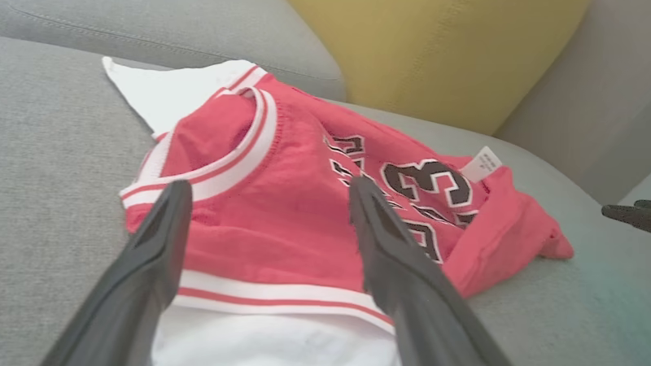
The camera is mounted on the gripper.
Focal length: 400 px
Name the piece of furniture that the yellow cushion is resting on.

The yellow cushion is resting on a grey sofa.

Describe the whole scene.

A red sports jersey with white trim and dark lettering lies crumpled on a grey upholstered seat, with a white tag showing near one end. A yellow cushion leans against the back behind it. Two dark gripper fingers reach in from the bottom of the view, in front of the jersey.

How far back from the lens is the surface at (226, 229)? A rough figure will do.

0.21 m

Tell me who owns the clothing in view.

The photo can't show who owns it, so I can't tell.

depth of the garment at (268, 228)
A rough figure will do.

0.24 m

